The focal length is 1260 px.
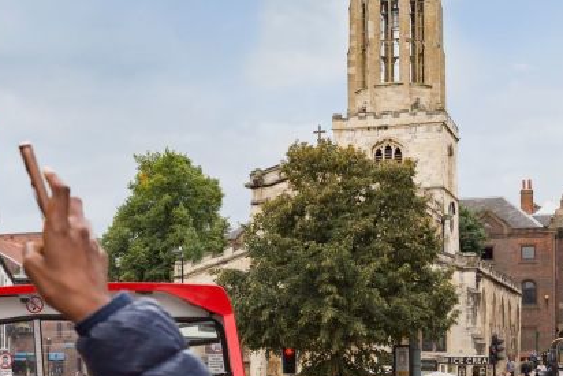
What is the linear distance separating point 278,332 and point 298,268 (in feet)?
7.33

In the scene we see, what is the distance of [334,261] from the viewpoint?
39.7m

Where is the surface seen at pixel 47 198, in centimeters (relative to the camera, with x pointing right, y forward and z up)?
(-37, 196, -2)

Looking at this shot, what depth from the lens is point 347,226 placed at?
41176 mm

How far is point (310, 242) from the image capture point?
41021 mm

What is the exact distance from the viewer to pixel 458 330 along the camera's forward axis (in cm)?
7717

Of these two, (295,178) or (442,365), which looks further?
(442,365)

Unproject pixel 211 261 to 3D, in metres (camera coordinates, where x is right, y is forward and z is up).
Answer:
(-3.53, 62.91, -3.69)

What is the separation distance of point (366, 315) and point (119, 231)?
35.6 metres

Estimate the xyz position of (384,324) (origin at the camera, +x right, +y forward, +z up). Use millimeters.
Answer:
(3300, 40373, -4369)

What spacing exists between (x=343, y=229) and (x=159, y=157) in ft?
118

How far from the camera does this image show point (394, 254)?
41754 millimetres

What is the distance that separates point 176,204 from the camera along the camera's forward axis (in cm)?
7393

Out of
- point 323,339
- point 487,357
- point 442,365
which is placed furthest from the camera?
point 487,357

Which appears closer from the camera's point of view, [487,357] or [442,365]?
[442,365]

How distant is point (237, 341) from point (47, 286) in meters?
5.59

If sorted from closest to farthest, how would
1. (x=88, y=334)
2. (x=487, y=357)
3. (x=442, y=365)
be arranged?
1. (x=88, y=334)
2. (x=442, y=365)
3. (x=487, y=357)

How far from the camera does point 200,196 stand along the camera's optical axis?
245ft

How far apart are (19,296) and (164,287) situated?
79 centimetres

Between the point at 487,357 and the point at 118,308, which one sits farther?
the point at 487,357

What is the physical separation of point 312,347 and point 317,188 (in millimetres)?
5420

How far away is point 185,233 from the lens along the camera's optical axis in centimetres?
7186

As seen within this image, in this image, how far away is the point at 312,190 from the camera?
42.2 m
